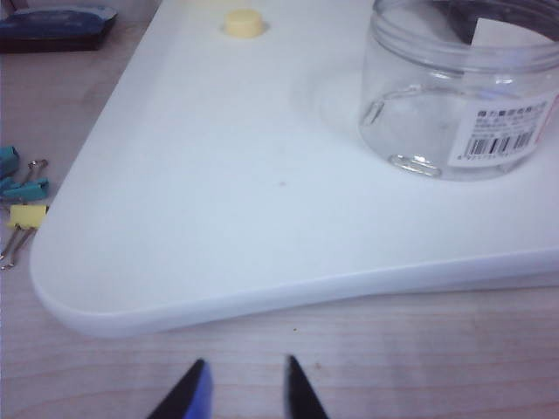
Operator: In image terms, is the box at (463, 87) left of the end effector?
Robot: Nope.
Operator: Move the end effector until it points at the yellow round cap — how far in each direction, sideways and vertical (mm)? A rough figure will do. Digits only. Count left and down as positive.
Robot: 30, -55
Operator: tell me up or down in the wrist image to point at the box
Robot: up
